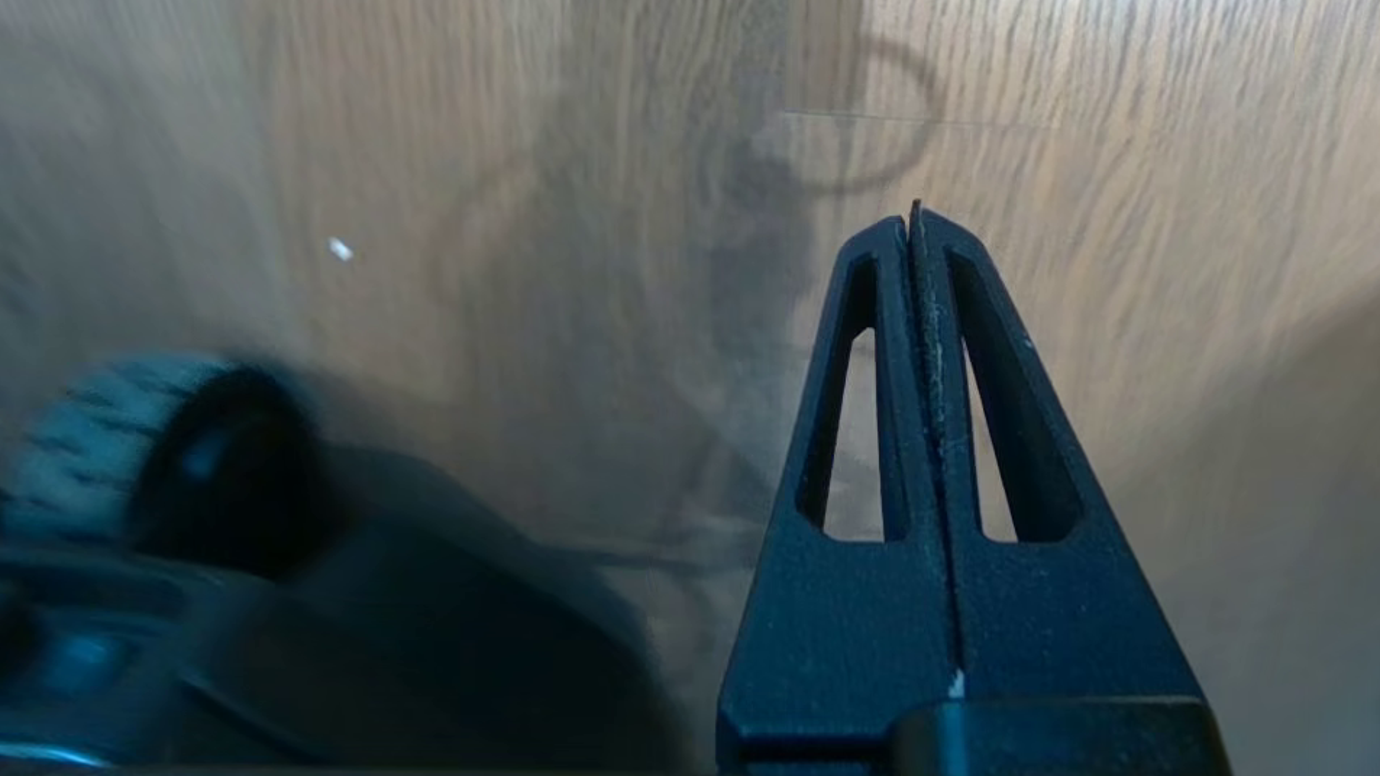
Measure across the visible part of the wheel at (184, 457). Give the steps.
True span ≈ 13.9 cm
Endpoints: (28, 434), (319, 477)
Apparent span = √((319 - 28)² + (477 - 434)²) = 294 px
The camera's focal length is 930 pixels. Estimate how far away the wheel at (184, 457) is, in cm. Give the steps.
Depth = focal length × true span / apparent span = 930 × 13.9 / 294 = 44.0 cm
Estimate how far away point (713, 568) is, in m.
0.539
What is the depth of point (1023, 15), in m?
0.409
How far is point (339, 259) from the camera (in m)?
0.473
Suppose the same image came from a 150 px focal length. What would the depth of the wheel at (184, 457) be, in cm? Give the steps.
Depth = focal length × true span / apparent span = 150 × 13.9 / 294 = 7.1 cm
